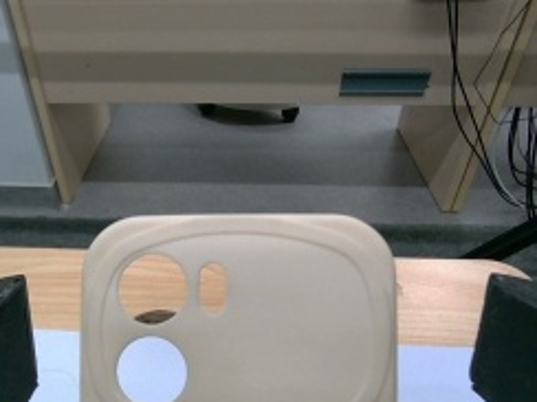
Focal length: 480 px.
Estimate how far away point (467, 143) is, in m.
1.312
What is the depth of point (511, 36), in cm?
109.9
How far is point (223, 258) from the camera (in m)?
0.127
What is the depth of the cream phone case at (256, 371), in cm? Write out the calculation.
Actual size ≈ 8.1 cm
Edges: (82, 371), (395, 371)
Apparent size = 395 - 82 = 313 px
Depth = focal length × actual size / apparent size = 480 × 8.1 / 313 = 12.4 cm
